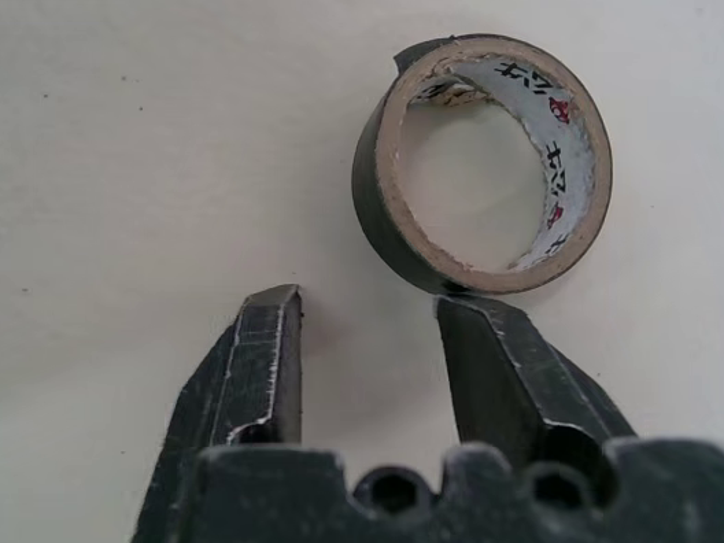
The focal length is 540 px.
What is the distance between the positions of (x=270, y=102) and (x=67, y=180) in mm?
43

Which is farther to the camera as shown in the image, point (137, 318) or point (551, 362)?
point (137, 318)

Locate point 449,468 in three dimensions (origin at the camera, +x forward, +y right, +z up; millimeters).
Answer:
(60, 10, -22)

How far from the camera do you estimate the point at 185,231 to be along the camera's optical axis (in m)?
0.106

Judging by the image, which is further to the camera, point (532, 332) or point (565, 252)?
point (565, 252)

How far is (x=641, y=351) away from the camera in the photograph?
0.411 feet

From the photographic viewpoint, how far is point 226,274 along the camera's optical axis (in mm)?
106

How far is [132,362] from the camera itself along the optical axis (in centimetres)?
10.0

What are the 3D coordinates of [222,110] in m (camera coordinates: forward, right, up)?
(0.110, -0.028, 0.033)

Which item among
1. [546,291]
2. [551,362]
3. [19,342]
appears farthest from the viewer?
[546,291]

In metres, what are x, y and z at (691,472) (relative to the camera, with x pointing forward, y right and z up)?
(0.060, 0.036, -0.022)

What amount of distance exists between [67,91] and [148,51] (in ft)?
0.058

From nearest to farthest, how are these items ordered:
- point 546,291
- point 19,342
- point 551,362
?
point 551,362 → point 19,342 → point 546,291

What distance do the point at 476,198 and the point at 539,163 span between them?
0.018m

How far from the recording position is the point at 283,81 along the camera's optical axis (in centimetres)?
11.4

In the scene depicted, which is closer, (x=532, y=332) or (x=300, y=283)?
(x=532, y=332)

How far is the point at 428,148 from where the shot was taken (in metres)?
0.119

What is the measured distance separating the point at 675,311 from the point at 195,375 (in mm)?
111

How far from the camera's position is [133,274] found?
0.336ft

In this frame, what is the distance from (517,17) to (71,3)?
95 millimetres

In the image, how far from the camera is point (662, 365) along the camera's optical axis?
127mm

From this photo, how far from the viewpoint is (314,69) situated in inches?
4.54

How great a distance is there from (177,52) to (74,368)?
0.066 m
